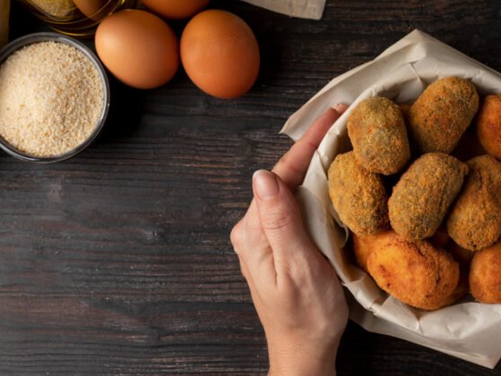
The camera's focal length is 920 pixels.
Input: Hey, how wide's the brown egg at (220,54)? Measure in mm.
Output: 46 millimetres
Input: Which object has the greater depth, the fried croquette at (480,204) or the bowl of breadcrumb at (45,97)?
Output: the bowl of breadcrumb
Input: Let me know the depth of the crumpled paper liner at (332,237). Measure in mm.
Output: 497 millimetres
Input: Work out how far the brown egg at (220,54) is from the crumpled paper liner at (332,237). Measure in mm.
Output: 132 millimetres
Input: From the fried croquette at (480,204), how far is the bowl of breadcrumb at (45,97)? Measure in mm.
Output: 266 millimetres
